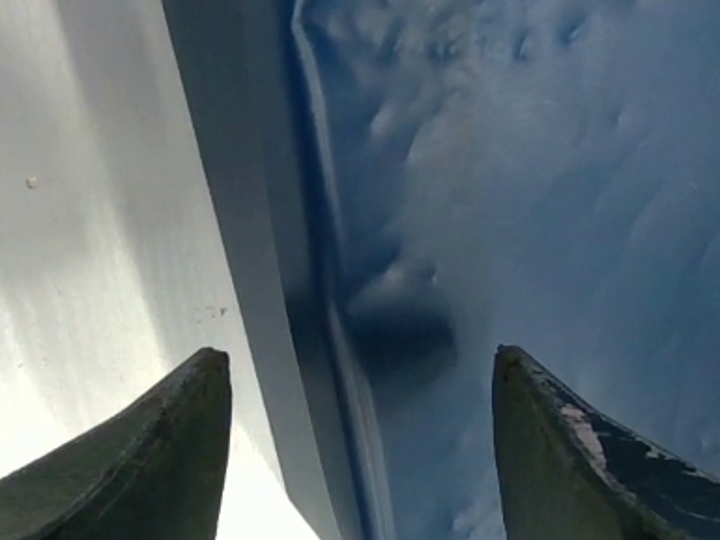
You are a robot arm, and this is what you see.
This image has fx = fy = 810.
**Find the distance between the spot at pixel (659, 341) and the camera. Roughly is fine. Don't use digits.**
One hundred seventy-eight millimetres

**Could you check which is nearer to the camera, the spot at pixel (612, 159) or the spot at pixel (111, 299)?**
The spot at pixel (612, 159)

**For this photo, is the spot at pixel (352, 296) or the spot at pixel (625, 464) closer to the camera?**
The spot at pixel (625, 464)

**Guess how far the spot at pixel (64, 363) is from the lens. Roughly is fine. Don't use digits.**
One hundred seventy-six millimetres

**Estimate depth: the spot at pixel (244, 296). Roughly is fine. Don't use digits.**
One hundred eighty-three millimetres

